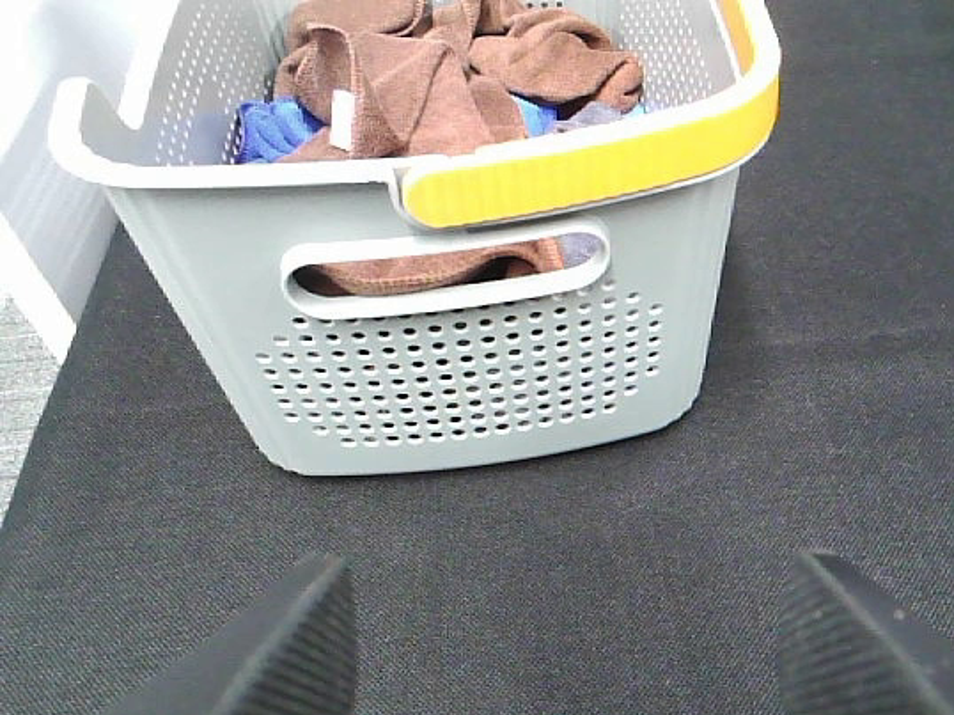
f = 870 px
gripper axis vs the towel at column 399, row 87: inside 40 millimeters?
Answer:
No
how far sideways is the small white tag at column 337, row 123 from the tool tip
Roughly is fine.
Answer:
110 millimeters to the left, approximately.
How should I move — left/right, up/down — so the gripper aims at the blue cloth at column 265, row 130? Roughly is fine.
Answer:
Slide 162 millimeters to the left and 31 millimeters up.
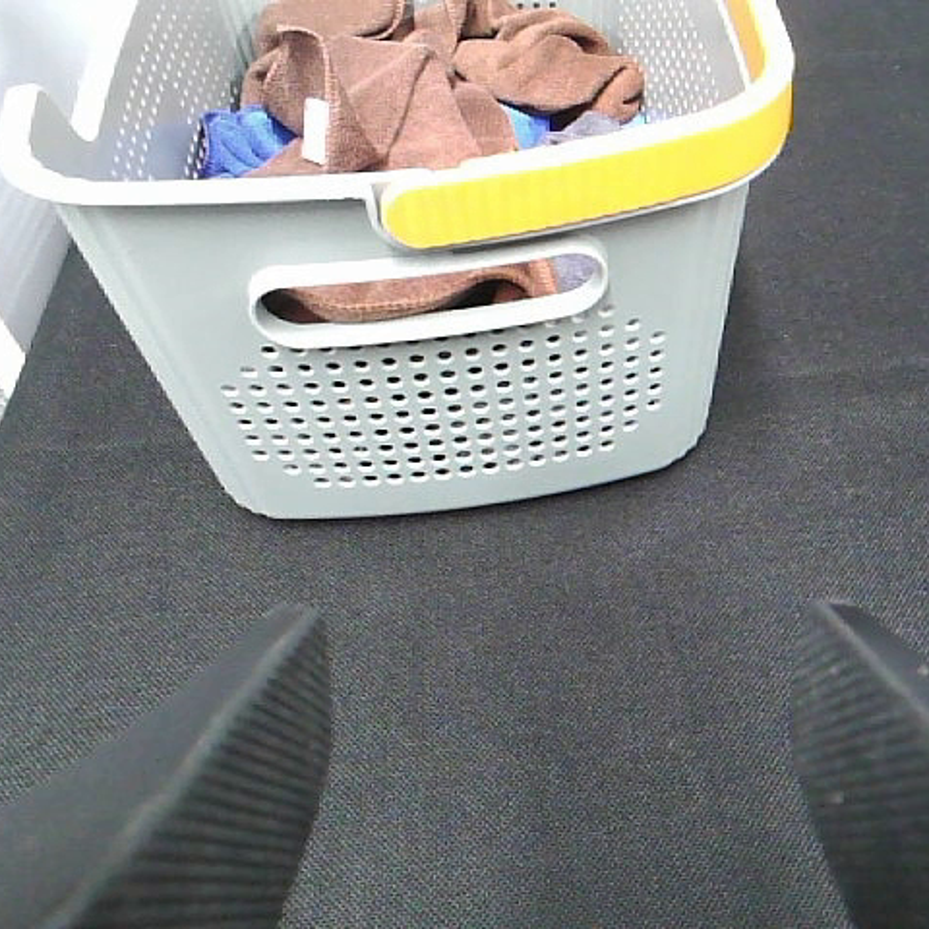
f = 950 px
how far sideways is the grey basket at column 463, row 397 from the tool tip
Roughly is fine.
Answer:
33 millimeters to the left, approximately.
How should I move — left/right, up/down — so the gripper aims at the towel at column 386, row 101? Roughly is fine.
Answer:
Slide 79 millimeters to the left and 52 millimeters up.
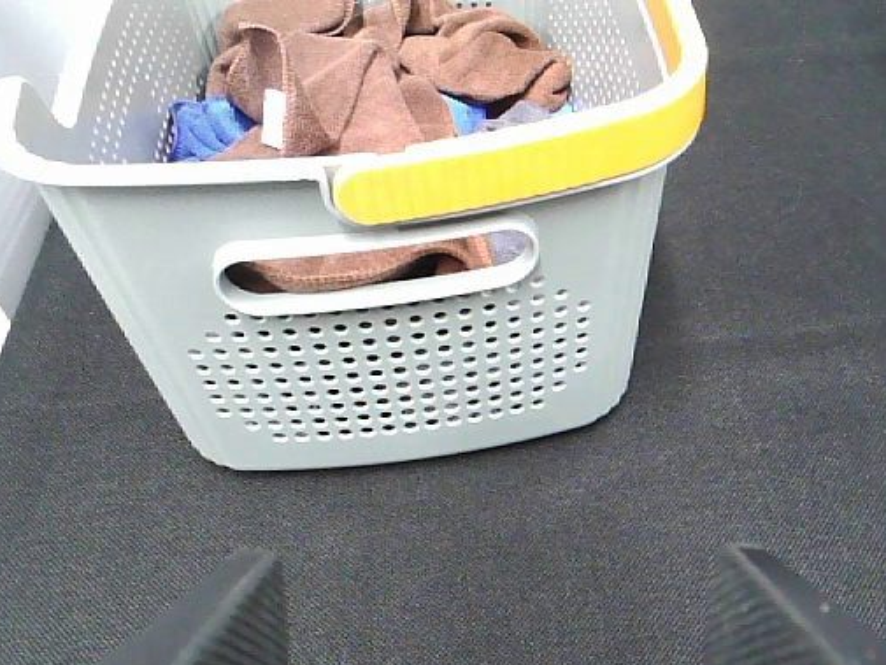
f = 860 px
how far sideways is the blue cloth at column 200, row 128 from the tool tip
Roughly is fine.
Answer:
160 millimeters to the left, approximately.
